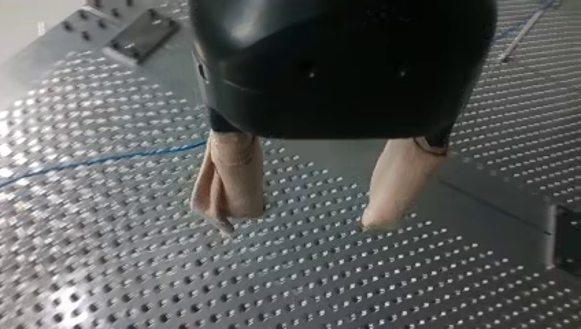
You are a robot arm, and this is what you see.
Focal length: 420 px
**What's the depth of the point at (537, 32) in this frame? [mm]**
788 mm

**Now find how far the point at (481, 121) is from the point at (537, 32). [mm]**
312 mm

**The point at (95, 254) — depth? [mm]**
400 mm

**Give the depth of the point at (217, 248) relative to the camera. [mm]**
429 mm

**From the camera, how far is the point at (481, 121)? [mm]**
620 mm

**How far is the point at (198, 281) from where the picture was taken? [mm]**
406 mm

**Say the depth of the point at (459, 200). [mm]**
530 mm

